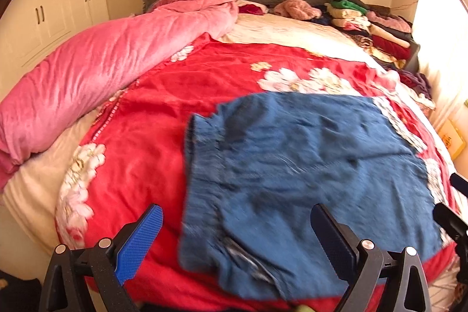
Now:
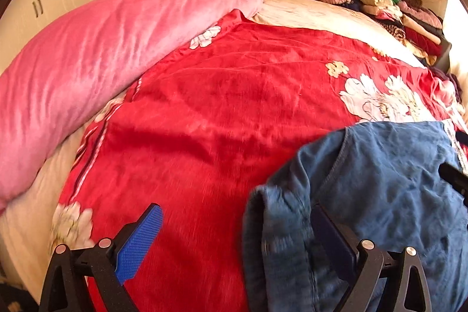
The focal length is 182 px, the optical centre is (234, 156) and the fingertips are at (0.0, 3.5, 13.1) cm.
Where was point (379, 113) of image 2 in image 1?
[288, 88]
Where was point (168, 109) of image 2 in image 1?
[156, 92]
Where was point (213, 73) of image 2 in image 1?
[181, 74]
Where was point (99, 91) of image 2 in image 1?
[111, 84]
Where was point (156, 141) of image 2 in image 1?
[149, 107]
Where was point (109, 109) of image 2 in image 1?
[119, 94]
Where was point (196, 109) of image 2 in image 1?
[170, 92]
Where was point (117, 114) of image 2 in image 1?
[125, 94]
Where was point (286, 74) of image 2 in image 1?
[222, 72]
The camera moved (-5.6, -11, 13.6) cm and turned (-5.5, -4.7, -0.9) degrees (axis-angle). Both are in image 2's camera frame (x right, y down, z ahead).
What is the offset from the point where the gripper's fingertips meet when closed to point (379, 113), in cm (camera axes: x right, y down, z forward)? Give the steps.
Same point in image 1: (288, 88)
Lens distortion: too large to triangulate
Depth by eye ≈ 18.7 cm
Right of the camera ≈ 19.9 cm
Down from the camera ≈ -5.9 cm
From the fingertips = (right, down, depth) - fingertips = (19.9, -5.9, 18.7) - (0.0, 3.5, 13.1) = (19.9, -9.4, 5.6) cm
Is that point where the fingertips would close? no
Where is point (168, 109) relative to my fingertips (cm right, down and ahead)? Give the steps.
Same point in image 1: (156, 92)
Lens distortion: too large to triangulate
Depth by eye ≈ 18.9 cm
Right of the camera ≈ -7.4 cm
Down from the camera ≈ -5.2 cm
From the fingertips = (right, down, depth) - fingertips = (-7.4, -5.2, 18.9) - (0.0, 3.5, 13.1) = (-7.4, -8.7, 5.8) cm
Is that point where the fingertips would close? no
